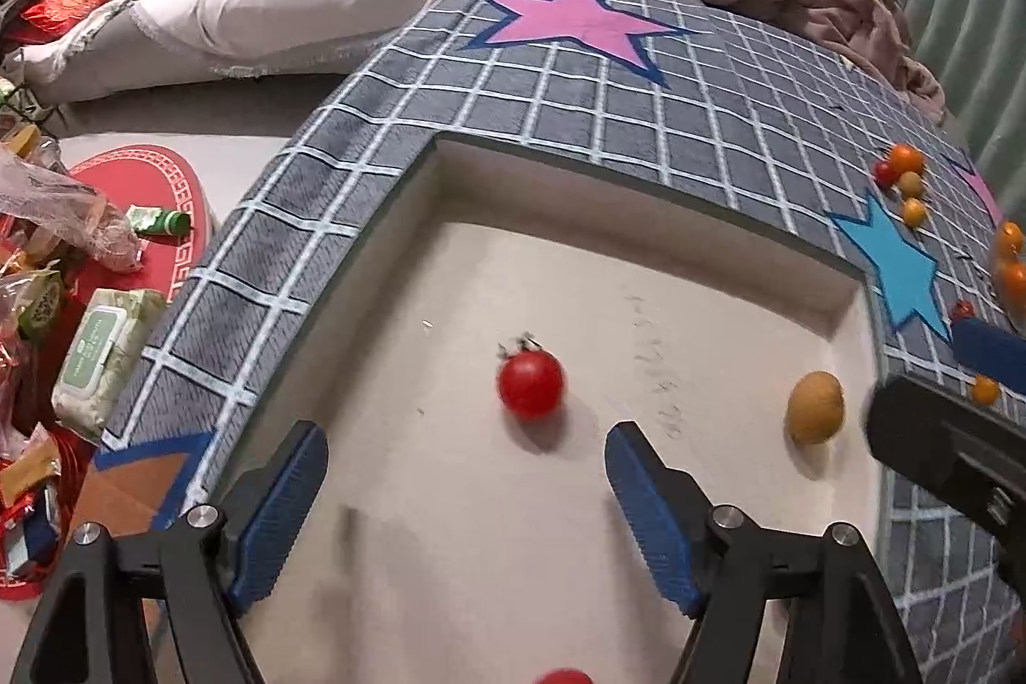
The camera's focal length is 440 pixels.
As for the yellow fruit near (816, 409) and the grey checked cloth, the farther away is the grey checked cloth.
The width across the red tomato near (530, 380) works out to 0.8 inches.
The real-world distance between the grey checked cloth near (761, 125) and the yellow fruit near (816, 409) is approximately 8.9 inches.
